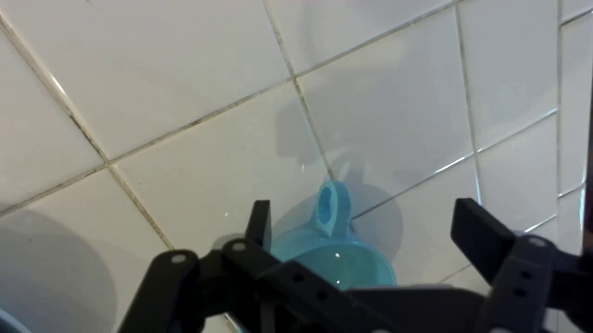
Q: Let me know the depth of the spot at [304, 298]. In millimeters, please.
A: 83 millimeters
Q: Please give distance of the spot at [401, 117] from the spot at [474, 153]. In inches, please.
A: 3.0 inches
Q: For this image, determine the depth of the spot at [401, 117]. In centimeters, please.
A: 22.9 centimeters
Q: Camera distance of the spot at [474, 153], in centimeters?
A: 26.1 centimeters
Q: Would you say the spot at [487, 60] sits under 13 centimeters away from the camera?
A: nope
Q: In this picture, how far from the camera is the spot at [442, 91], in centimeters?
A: 23.0 centimeters
